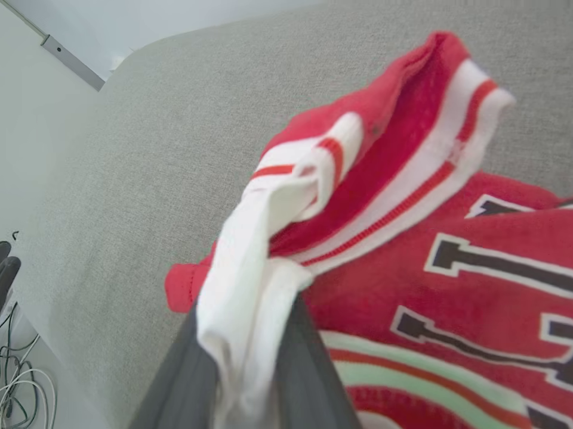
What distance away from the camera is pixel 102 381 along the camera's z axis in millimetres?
236

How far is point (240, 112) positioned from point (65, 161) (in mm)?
344

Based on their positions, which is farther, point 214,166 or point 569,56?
point 214,166

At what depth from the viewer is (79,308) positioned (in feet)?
0.915

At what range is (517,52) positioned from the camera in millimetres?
197

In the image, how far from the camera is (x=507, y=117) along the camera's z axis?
0.178 metres

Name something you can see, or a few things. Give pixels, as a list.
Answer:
- red-and-white jersey [468, 238]

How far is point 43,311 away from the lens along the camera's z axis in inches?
12.24

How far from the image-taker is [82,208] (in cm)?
34.1

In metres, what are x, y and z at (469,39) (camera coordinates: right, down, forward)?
(0.129, -0.124, 0.217)

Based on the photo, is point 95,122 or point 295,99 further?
point 95,122

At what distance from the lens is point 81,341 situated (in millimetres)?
263

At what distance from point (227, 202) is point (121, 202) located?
0.147 m

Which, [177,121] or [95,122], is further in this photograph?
[95,122]

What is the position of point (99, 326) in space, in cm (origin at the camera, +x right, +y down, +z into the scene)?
(-17.4, 10.6, 25.6)

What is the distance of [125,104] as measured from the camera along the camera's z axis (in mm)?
399

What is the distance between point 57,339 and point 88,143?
278 mm

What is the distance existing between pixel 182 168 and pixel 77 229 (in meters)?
0.172
